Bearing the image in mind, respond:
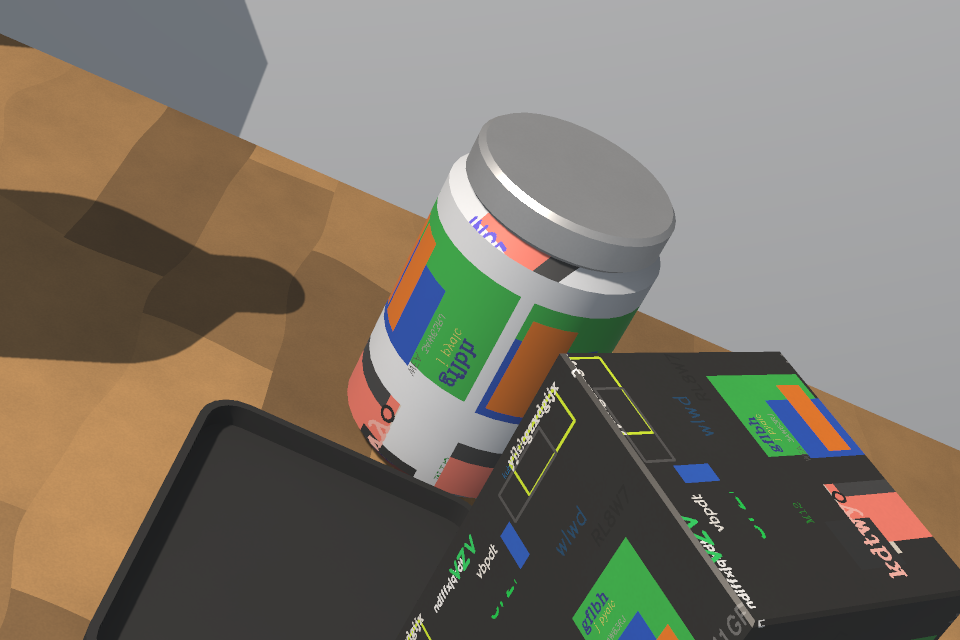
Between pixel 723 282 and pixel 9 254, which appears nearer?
pixel 9 254

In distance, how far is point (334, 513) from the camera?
54.9 cm

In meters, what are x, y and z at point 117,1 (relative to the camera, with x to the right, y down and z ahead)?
(-0.176, -0.154, 0.773)

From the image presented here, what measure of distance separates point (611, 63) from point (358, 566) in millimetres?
324

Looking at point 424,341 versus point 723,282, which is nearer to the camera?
point 424,341

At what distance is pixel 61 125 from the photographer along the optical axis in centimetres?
67.1

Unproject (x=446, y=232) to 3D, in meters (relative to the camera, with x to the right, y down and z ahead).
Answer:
(-0.011, -0.030, 0.542)

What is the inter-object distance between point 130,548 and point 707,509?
0.771 feet

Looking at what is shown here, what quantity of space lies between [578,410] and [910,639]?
0.083 meters

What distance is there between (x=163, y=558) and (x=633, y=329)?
0.298m

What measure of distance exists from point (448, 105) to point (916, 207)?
23.6 centimetres

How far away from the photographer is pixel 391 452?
577 mm

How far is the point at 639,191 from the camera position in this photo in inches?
21.91

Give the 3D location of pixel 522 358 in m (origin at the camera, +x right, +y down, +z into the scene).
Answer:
(0.014, 0.013, 0.544)

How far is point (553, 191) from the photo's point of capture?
20.87 inches

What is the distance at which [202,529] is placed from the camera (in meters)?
0.517

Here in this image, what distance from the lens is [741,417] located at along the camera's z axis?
34.0 centimetres

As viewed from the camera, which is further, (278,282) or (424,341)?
(278,282)

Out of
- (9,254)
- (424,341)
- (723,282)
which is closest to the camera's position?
(424,341)

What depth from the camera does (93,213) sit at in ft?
2.074

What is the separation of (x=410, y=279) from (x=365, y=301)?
0.103 meters

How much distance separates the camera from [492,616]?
1.146ft

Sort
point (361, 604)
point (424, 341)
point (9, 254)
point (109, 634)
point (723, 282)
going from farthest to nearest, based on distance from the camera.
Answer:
point (723, 282), point (9, 254), point (424, 341), point (361, 604), point (109, 634)
